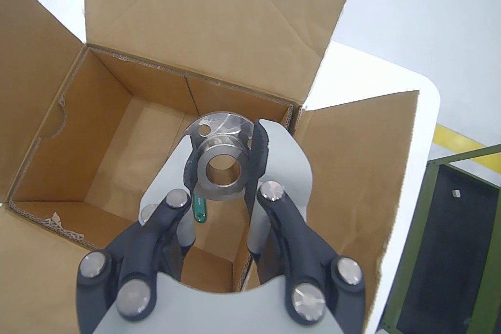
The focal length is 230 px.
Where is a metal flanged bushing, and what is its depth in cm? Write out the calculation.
Pixel: (219, 136)
Opposite edges: (210, 199), (221, 111)
Span in the image = √((221 − 210)² + (199 − 111)²) = 89 px
Actual span ≈ 5.1 cm
Distance from the camera = focal length × actual span ÷ span in the image = 230 × 5.1 ÷ 89 = 13.2 cm
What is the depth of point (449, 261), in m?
0.78
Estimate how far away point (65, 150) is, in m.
0.34
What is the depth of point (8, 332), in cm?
19.3
